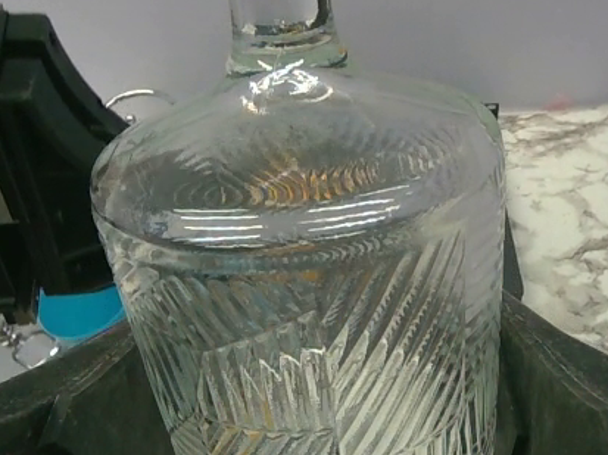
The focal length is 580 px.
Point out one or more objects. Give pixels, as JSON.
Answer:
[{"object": "clear ribbed wine glass", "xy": [320, 354]}]

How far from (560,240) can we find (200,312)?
25.02 inches

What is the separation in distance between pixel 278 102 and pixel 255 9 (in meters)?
0.013

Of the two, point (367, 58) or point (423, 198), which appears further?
point (367, 58)

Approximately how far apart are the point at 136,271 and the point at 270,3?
0.041 m

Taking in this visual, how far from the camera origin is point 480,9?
26.12 inches

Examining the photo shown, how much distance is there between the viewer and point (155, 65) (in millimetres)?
765

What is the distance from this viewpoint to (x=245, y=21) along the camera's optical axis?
8.3 centimetres

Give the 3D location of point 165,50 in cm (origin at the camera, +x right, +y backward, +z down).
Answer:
(-17.3, -74.8, -22.3)

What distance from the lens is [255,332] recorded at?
0.248 ft

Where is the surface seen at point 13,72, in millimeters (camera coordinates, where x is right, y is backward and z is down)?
(-91, -192, -49)

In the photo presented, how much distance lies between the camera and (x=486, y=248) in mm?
83

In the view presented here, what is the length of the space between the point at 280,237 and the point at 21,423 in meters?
0.040

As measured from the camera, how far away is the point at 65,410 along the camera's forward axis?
83mm

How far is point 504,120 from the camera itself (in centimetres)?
76.4

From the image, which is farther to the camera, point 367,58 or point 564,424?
point 367,58

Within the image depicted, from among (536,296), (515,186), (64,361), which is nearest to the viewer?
(64,361)

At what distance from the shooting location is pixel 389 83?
89mm
